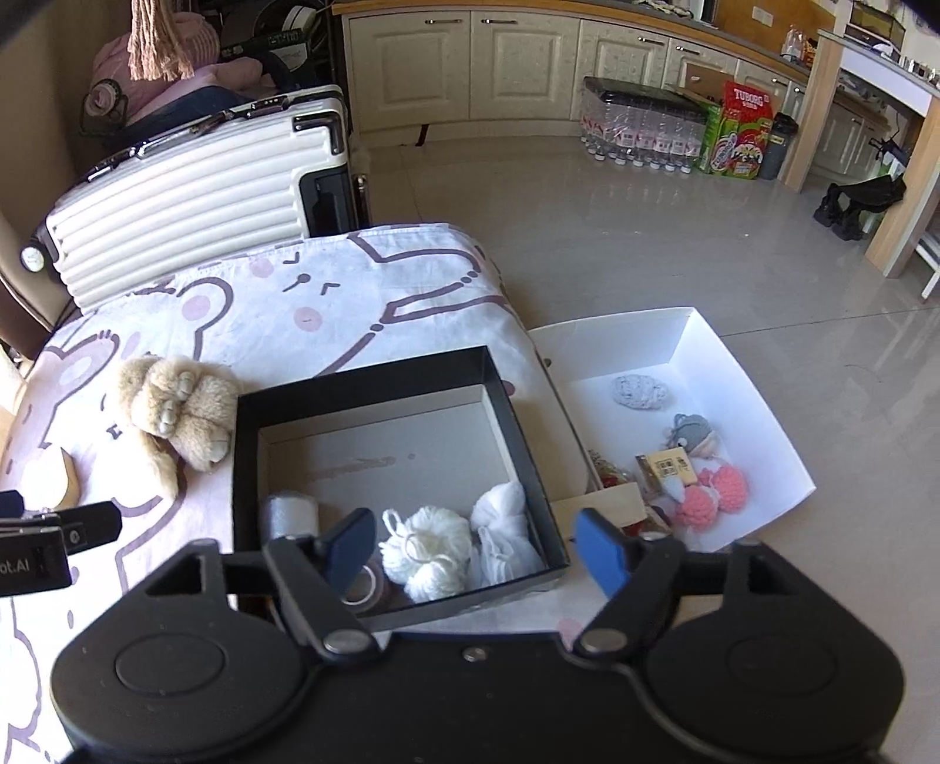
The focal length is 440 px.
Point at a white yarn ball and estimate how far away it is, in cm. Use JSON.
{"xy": [426, 553], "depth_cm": 25.3}
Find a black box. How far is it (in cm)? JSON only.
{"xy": [409, 434], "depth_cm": 36.1}
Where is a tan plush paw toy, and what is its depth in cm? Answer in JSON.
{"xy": [181, 401], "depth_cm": 31.6}
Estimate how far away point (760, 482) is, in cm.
47.6
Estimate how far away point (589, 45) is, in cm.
100.7
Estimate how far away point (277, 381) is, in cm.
39.5
